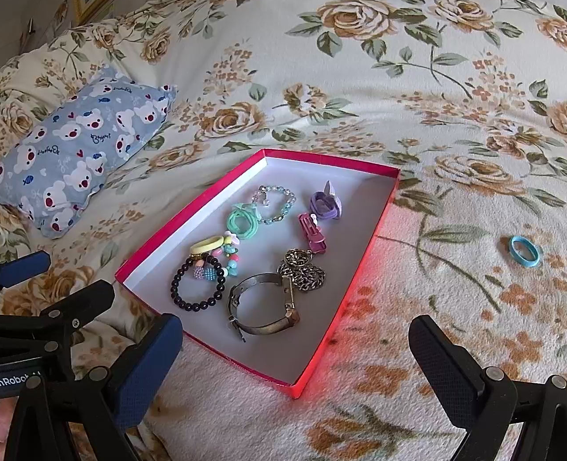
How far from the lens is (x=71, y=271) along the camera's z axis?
13.39 inches

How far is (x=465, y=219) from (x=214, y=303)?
10.95 inches

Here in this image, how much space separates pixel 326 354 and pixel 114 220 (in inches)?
17.44

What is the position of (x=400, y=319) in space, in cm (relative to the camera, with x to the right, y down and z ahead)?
(8.8, 6.7, 18.3)

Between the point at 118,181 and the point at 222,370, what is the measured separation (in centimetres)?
58.3

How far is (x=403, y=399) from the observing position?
0.132 m

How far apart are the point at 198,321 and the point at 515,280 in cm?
29.3

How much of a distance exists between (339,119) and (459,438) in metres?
0.572

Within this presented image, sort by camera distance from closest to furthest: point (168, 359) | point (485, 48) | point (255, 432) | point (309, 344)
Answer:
point (168, 359)
point (255, 432)
point (309, 344)
point (485, 48)

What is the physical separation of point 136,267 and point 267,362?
0.585 feet

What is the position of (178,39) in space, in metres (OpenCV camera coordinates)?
(-0.318, -0.570, 0.622)

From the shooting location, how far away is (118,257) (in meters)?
0.329

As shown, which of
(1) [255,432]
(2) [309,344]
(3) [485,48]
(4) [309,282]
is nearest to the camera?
(1) [255,432]

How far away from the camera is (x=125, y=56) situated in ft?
2.207

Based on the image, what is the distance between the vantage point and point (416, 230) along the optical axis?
0.265m

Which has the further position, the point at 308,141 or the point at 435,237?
the point at 308,141

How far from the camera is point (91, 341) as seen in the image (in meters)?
0.218

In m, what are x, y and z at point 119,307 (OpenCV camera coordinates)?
(-0.198, 0.091, 0.276)

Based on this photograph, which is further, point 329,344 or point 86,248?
point 86,248

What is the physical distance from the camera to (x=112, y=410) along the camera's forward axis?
0.051 m

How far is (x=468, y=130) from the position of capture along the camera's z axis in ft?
1.379

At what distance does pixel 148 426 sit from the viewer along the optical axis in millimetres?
149

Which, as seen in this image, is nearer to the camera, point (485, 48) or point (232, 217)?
point (232, 217)
